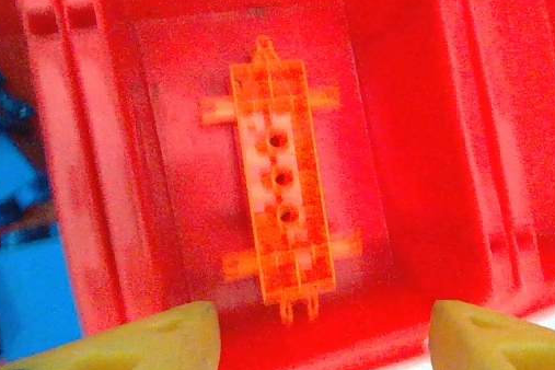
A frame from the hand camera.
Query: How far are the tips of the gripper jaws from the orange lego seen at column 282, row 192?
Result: About 8.8 centimeters.
